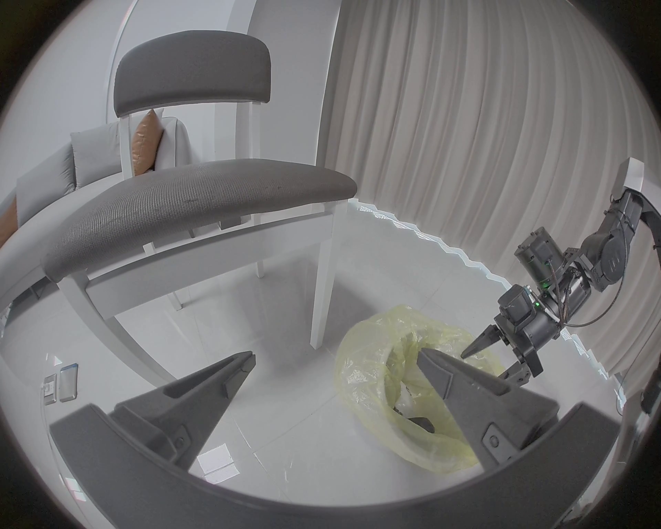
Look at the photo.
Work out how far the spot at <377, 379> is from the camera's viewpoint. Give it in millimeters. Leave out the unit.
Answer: 207
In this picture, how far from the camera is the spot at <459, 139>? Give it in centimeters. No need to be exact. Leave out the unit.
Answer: 86
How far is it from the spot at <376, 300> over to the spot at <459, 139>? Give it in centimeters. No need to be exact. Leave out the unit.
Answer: 119
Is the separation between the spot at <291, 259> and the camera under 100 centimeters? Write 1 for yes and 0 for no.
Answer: 1
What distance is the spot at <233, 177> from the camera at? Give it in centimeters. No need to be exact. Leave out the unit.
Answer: 17
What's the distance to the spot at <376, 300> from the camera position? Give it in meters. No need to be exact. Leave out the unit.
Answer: 0.67
